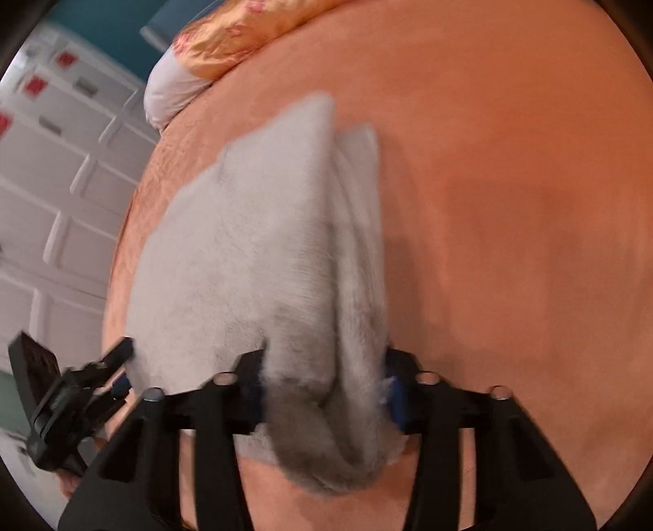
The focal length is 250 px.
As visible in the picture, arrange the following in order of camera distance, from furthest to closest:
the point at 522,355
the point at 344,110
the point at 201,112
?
1. the point at 201,112
2. the point at 344,110
3. the point at 522,355

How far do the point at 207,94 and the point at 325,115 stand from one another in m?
0.774

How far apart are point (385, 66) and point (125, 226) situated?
77.2cm

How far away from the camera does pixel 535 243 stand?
110 millimetres

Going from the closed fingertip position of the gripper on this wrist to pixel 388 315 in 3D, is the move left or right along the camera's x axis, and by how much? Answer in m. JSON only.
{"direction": "right", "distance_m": 0.037}

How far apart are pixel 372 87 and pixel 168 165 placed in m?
0.535

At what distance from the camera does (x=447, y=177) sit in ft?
0.496

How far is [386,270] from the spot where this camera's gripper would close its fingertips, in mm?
57

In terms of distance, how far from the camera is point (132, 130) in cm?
116.5

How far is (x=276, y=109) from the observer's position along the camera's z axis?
0.303 m

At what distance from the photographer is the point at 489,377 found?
0.344 ft

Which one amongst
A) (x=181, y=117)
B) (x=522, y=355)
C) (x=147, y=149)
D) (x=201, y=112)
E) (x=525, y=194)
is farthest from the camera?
(x=147, y=149)

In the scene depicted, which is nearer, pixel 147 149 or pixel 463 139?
pixel 463 139

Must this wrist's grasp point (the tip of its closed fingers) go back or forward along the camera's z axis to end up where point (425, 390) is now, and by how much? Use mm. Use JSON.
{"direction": "back", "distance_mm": 58}

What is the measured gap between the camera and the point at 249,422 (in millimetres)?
65

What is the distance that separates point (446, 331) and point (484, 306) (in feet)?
0.086

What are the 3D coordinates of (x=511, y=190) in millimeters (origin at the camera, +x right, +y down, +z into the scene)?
(121, -50, 125)

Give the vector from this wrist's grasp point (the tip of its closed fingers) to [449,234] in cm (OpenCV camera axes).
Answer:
(7.5, -5.7, 1.1)

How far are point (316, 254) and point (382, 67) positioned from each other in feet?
0.879

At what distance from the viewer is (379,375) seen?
96 mm

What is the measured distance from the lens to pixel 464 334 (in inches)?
4.71

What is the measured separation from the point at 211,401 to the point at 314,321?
55 mm

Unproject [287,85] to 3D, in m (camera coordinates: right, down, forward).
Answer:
(-0.061, -0.291, 0.322)

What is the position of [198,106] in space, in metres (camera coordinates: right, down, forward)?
(-0.401, -0.507, 0.600)

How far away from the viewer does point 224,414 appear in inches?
2.44

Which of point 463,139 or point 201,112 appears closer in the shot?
point 463,139

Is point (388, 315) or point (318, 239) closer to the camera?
point (318, 239)
